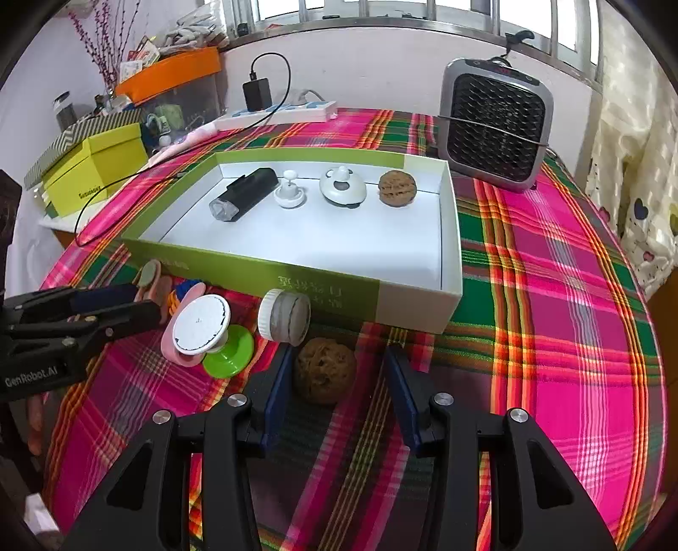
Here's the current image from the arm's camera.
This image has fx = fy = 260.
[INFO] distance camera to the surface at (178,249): 14 cm.
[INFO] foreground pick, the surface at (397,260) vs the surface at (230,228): The surface at (397,260).
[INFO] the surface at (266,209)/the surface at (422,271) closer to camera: The surface at (422,271).
